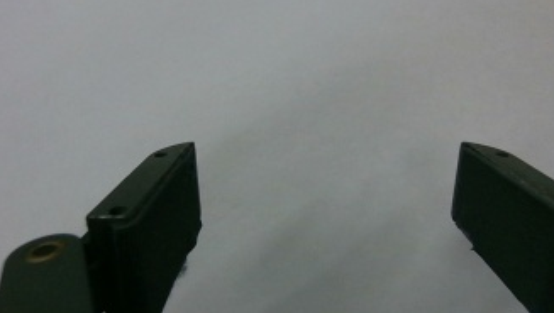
| the surface at (278, 286) distance from viewpoint | 13cm |
| the surface at (26, 264) depth from viewpoint | 6cm |
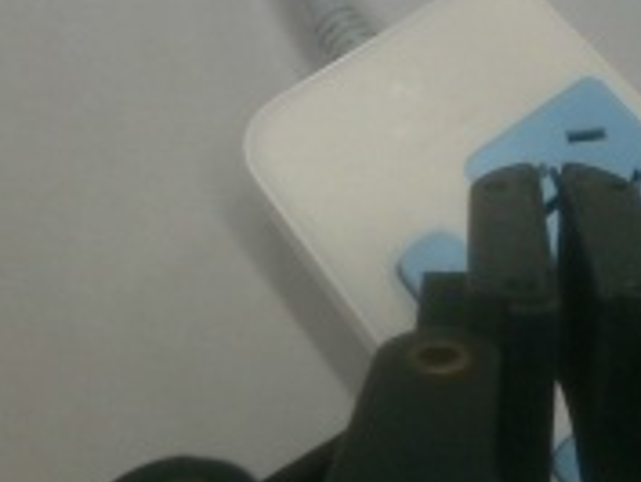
| the surface at (331, 338) distance from viewpoint | 17cm |
| the surface at (624, 168) depth from viewpoint | 14cm |
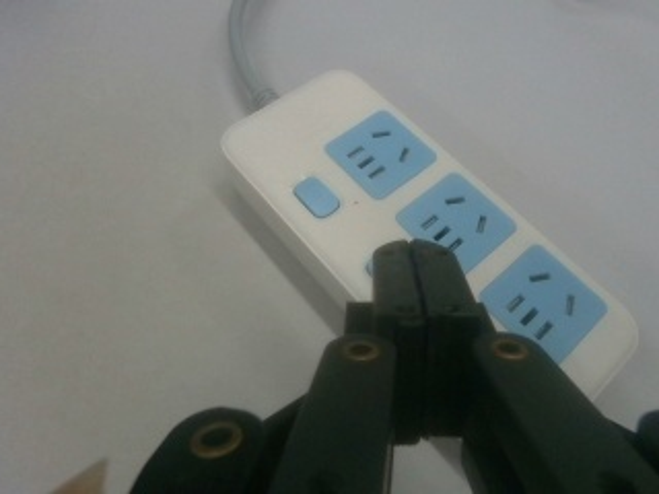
| the surface at (118, 169) distance from viewpoint | 21cm |
| the surface at (651, 254) depth from viewpoint | 19cm |
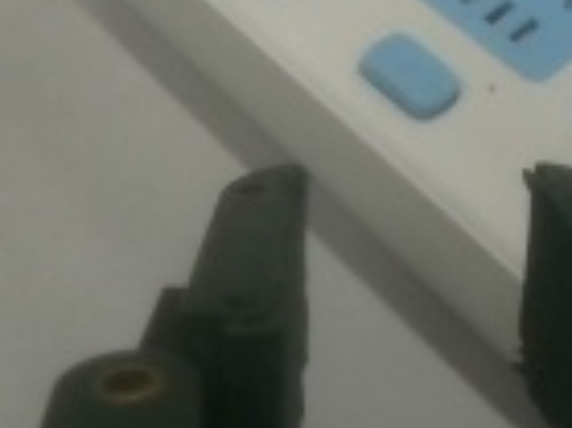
| the surface at (55, 236) distance from viewpoint | 18cm |
| the surface at (479, 273) depth from viewpoint | 15cm |
